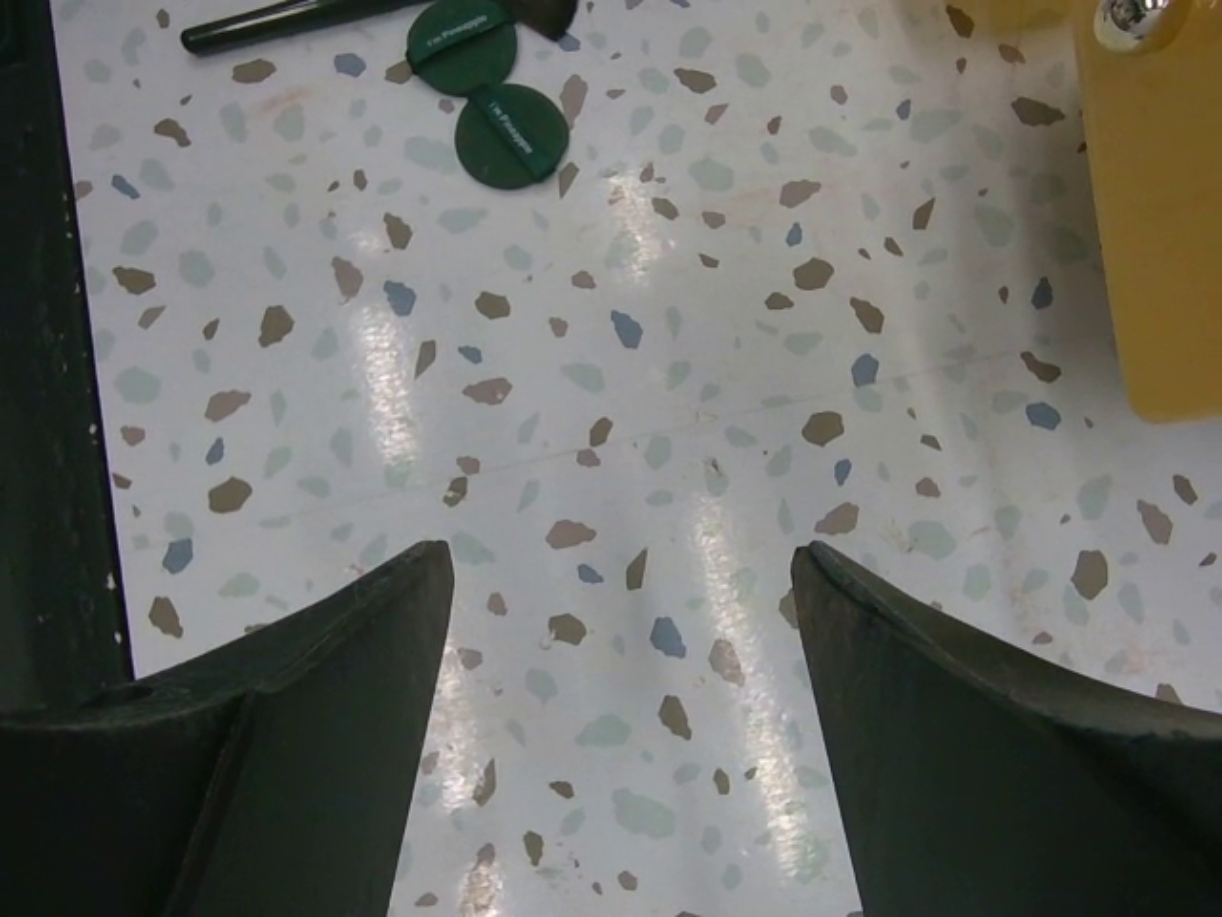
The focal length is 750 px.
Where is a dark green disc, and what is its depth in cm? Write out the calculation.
Position in the image: (464, 39)
Edges: (407, 47), (516, 47)
Size in pixels = 516 - 407 = 109 px
True size ≈ 5.0 cm
Depth = focal length × true size / size in pixels = 750 × 5.0 / 109 = 34.4 cm
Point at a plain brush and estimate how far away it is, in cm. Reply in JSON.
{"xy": [201, 39], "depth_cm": 34.6}
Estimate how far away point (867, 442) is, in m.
0.329
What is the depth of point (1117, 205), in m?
0.229
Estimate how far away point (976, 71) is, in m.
0.359
